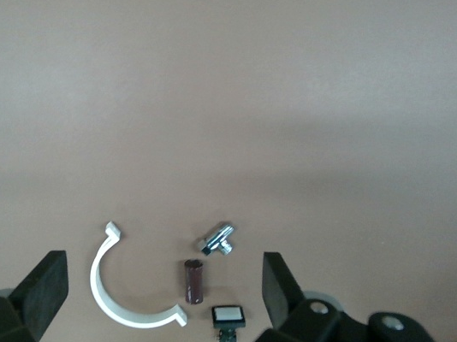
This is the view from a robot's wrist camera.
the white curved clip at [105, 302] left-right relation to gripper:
Left
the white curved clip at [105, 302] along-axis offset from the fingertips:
33.6 centimeters
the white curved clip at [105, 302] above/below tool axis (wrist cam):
21.4 centimeters down
